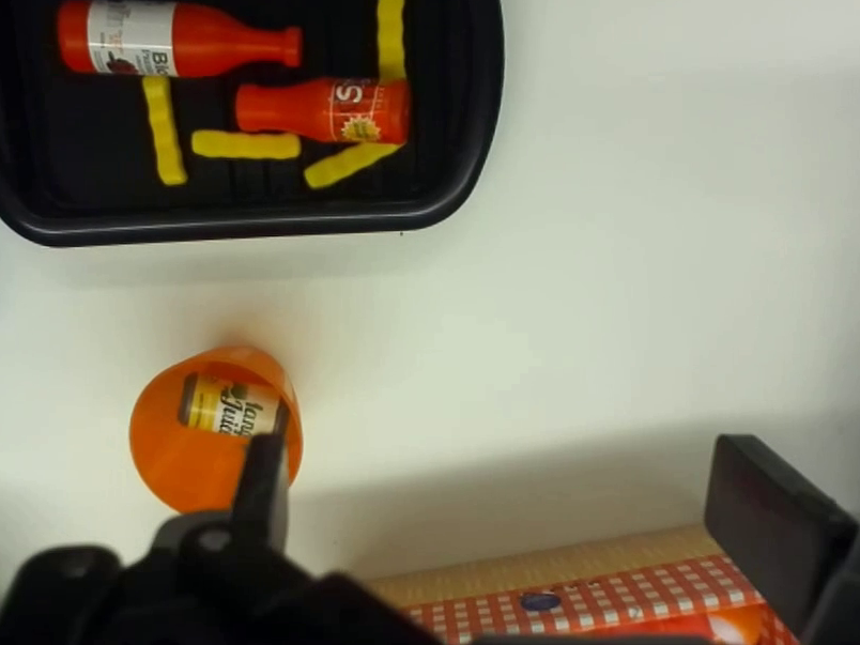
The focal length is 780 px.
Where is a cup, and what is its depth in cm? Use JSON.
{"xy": [179, 455], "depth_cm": 37.0}
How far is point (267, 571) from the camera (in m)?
0.107
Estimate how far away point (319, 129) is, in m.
0.366
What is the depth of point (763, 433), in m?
0.424
